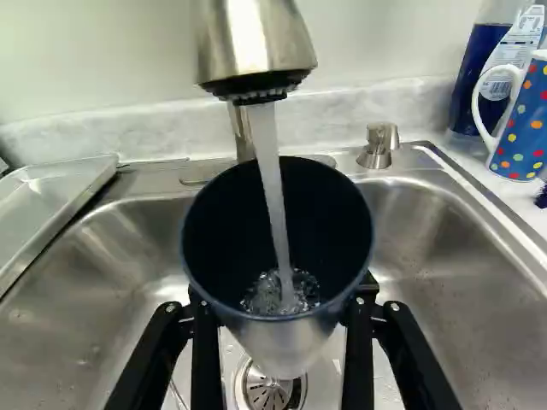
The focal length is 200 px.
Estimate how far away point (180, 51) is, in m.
0.31
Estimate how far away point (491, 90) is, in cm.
24.7
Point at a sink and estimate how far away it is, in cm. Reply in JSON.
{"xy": [94, 273], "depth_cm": 27.5}
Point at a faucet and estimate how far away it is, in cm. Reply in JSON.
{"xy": [256, 42], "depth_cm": 6.8}
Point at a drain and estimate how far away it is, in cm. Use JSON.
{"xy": [261, 395], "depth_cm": 29.2}
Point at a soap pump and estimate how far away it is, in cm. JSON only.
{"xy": [378, 147], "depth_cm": 29.6}
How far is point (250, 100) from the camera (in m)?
0.08
